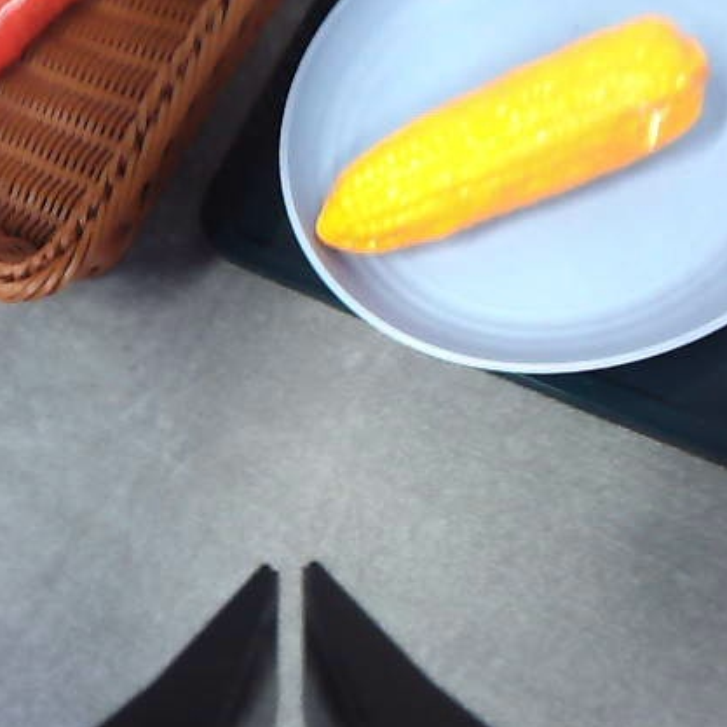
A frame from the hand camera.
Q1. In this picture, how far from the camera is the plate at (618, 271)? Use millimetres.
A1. Approximately 280 millimetres.

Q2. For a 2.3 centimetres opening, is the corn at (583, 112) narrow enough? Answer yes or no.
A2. No.

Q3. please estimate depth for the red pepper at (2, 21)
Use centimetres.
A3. Approximately 38.1 centimetres.

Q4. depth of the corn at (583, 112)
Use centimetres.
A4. Approximately 25.5 centimetres.

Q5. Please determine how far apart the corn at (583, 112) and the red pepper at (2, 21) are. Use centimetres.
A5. Approximately 27.9 centimetres.

